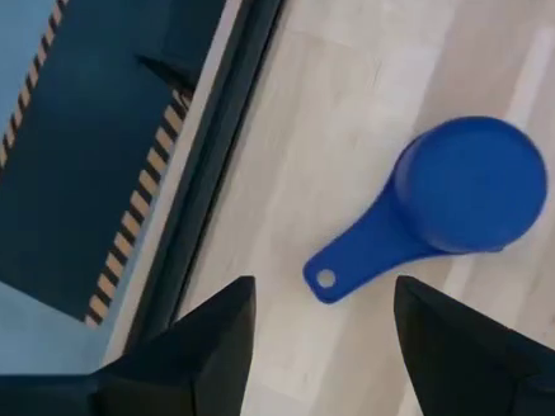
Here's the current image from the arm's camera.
Where along the depth axis is the cup handle located at x=352, y=256, counting from the camera? No need to be exact. Somewhere near 25 centimeters.
I need the actual distance from the point at x=540, y=245 to the point at x=192, y=183, not the on-screen one. No need to be exact. 21 centimeters or so.
What is the distance between the point at x=313, y=230 and the cup handle located at x=352, y=256, measured point to point? No need to be exact. Roughly 3 centimeters in a straight line.
Estimate how far from the lens the point at x=412, y=156 is. No need to be exact. Its depth is about 22 centimeters.
